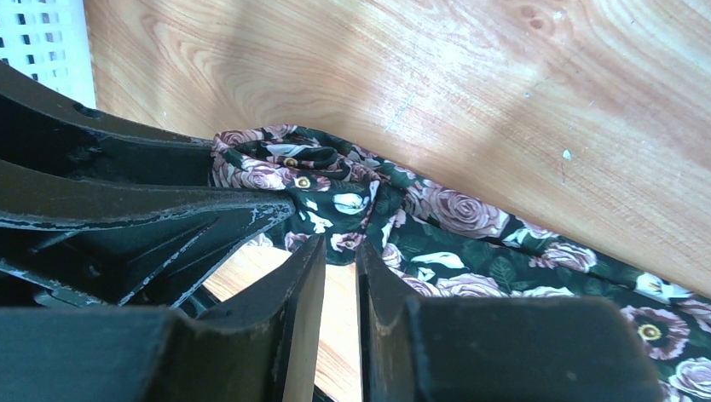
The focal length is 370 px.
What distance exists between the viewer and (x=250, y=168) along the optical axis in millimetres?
152

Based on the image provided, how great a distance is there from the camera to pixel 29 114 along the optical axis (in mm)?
117

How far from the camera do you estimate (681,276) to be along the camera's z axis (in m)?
0.141

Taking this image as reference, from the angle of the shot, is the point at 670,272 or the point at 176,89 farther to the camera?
the point at 176,89

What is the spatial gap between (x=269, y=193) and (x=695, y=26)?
6.22 inches

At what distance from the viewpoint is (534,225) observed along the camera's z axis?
15.8 cm

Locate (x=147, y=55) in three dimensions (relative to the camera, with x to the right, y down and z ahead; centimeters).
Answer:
(-13.1, -9.1, 22.7)

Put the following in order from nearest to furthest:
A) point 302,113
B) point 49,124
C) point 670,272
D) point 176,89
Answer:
point 49,124
point 670,272
point 302,113
point 176,89

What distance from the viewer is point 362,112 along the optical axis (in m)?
0.176

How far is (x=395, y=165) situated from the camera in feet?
0.575

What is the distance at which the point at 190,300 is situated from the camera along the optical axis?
31.1 centimetres

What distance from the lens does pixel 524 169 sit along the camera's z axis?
15.3 cm

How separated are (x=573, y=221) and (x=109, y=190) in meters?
0.174

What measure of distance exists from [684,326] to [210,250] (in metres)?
0.193

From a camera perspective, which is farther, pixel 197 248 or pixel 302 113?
pixel 302 113

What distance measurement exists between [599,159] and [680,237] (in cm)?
4.1

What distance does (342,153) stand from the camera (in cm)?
18.0

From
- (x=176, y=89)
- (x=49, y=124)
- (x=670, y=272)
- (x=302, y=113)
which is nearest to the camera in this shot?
(x=49, y=124)

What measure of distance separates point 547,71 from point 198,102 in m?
0.189

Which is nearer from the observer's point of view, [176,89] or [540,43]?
[540,43]

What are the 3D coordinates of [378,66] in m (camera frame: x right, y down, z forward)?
(0.011, -0.061, 0.164)

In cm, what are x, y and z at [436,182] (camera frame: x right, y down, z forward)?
(3.7, -0.8, 17.0)

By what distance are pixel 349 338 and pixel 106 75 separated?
0.247 meters
